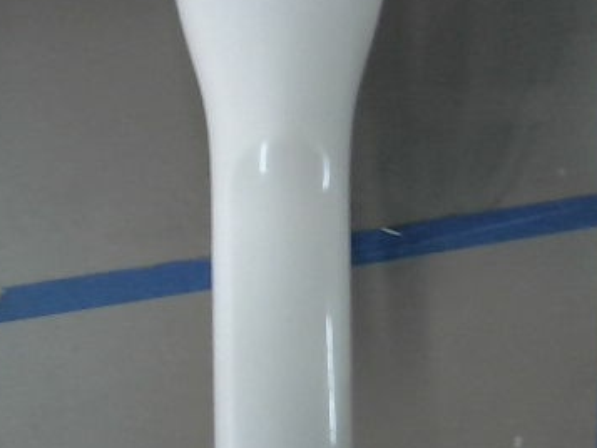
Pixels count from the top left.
So how far is the white brush handle at (283, 261) from the spot at (582, 183)? No need to be exact. Spell it out.
One hundred twenty-four millimetres.

distance from camera to the white brush handle at (283, 261)? No need to be exact. Spell it out.
One hundred thirty-one millimetres.

What's the distance to the spot at (181, 263) from the camera position? No need to be exact. Spell it out.
Two hundred seven millimetres.

camera to the spot at (285, 72) distance pls
No need to be exact. Spell it out.
One hundred thirty millimetres.

Looking at this photo, is the spot at (233, 310) farther from the camera than the spot at (82, 276)? (Y/N)
N.

What's the camera depth reading for the spot at (582, 183)? No need to be exact. Spell it out.
Two hundred twenty-three millimetres.

How far off is the spot at (368, 30) from whoever took this picture? No need to be exact. Spell it out.
One hundred thirty-six millimetres.

